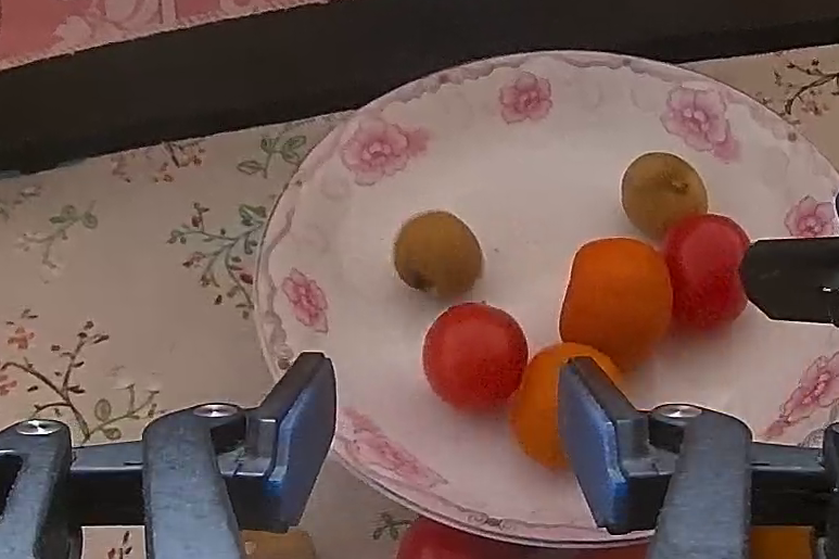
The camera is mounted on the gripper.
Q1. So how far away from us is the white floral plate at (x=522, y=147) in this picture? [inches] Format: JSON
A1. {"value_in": 11}

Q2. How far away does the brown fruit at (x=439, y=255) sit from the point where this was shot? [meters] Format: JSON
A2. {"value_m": 0.24}

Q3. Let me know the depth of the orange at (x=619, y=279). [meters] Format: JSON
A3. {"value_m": 0.21}

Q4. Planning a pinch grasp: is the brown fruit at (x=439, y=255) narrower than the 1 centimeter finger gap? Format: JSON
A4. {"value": false}

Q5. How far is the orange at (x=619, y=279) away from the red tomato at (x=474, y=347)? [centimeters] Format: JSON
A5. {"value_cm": 4}

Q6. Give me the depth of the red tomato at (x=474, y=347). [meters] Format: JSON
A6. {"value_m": 0.21}

